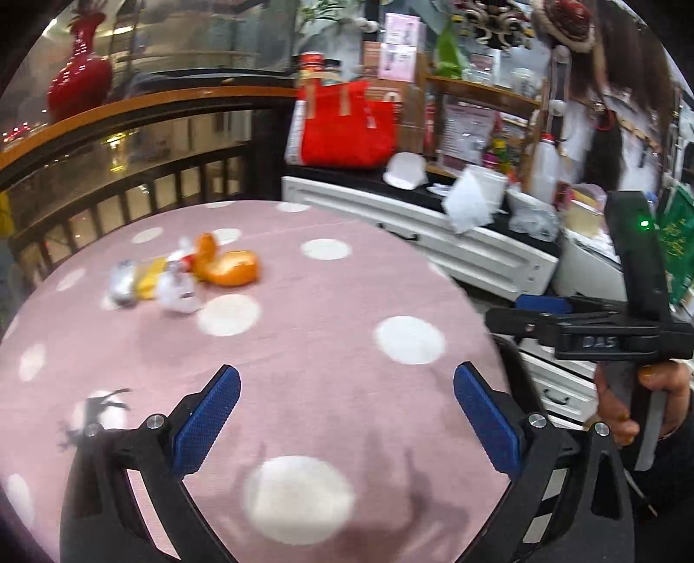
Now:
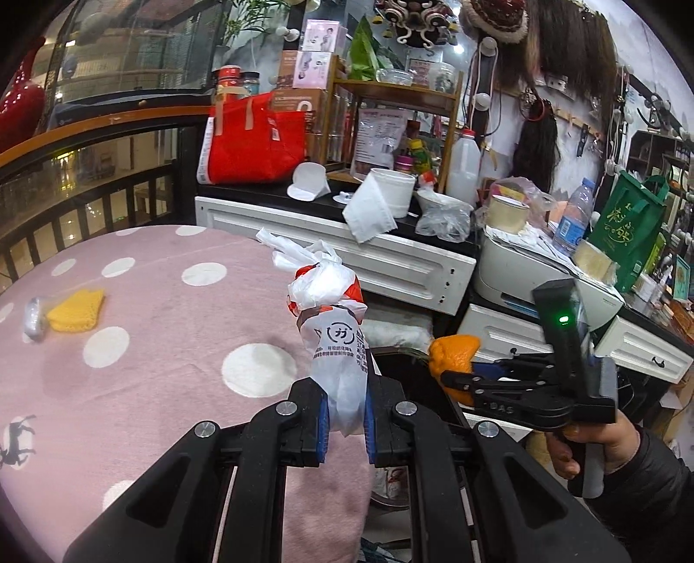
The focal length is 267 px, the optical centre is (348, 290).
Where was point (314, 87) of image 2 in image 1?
[401, 79]
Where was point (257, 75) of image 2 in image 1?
[339, 63]
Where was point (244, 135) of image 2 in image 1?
[338, 120]
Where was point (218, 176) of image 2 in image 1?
[312, 158]
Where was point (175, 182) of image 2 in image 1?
[249, 163]
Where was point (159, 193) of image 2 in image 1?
[231, 173]
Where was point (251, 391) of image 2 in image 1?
[410, 359]
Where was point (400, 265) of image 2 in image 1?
[491, 257]
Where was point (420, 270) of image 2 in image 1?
[509, 264]
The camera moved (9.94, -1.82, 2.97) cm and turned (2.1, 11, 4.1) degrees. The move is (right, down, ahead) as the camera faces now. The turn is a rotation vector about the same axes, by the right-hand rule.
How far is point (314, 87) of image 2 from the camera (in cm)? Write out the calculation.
In image 1: (401, 79)
Lens distortion: too large to triangulate
Estimated depth ~ 66.3 cm
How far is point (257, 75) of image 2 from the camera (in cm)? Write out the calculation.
In image 1: (339, 63)
Lens distortion: too large to triangulate
Estimated depth ~ 69.9 cm
